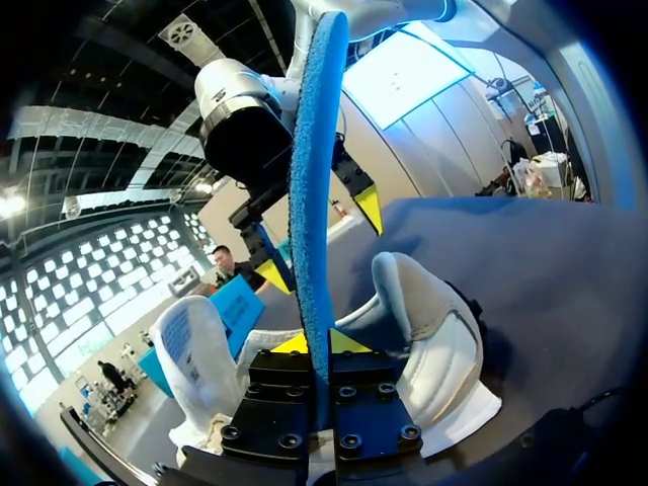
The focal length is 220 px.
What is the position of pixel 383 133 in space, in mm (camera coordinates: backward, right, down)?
(-1807, 590, -1117)

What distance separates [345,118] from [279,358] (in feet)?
7.08

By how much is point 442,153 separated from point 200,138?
2.35m

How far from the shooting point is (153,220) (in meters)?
5.47

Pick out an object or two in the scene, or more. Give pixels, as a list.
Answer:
- insole (312, 182)

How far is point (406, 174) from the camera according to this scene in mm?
1899

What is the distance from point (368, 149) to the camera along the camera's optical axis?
6.134 feet

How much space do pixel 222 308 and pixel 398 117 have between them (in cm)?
183.4

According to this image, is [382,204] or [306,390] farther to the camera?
[382,204]

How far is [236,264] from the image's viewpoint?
1994mm

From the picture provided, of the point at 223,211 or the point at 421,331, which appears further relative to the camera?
the point at 223,211

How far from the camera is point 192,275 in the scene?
10.625 ft

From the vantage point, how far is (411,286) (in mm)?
94

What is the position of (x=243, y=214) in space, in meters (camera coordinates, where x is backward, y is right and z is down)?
(-0.198, -0.077, -0.033)

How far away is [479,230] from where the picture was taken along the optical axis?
26.0 centimetres

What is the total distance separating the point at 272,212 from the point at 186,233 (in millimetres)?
5573

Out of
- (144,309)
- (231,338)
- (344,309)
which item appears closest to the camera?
(344,309)

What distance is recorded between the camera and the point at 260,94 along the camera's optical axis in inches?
7.50
